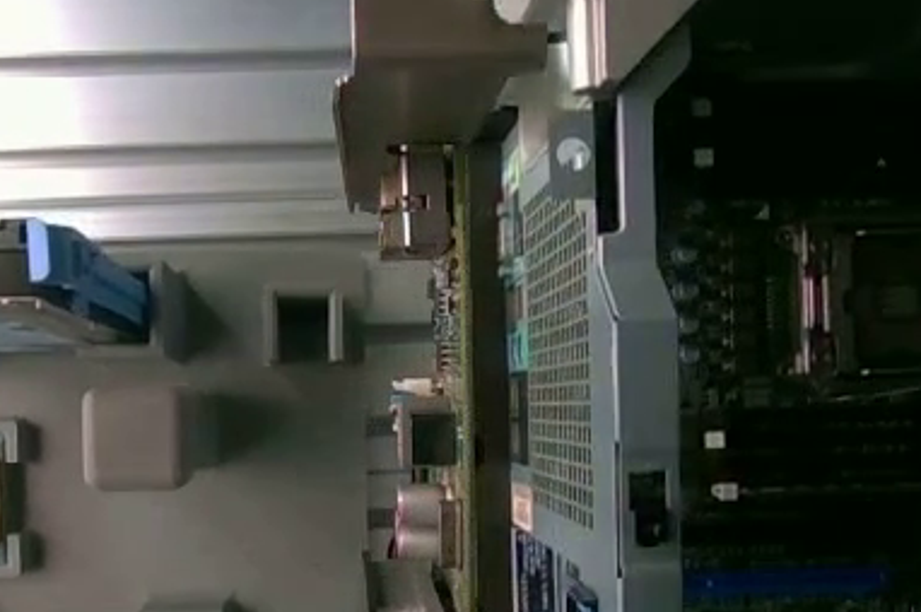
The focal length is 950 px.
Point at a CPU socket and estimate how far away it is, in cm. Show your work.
Location: (895, 304)
Edge pixels: (891, 212), (901, 383)
Size in pixels = sqrt((901 - 891)^2 + (383 - 212)^2) = 171 px
True size: about 7.2 cm
Depth = focal length * true size / size in pixels = 950 * 7.2 / 171 = 40.0 cm
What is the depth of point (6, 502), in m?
0.39
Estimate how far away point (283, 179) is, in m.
0.41
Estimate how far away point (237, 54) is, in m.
0.41
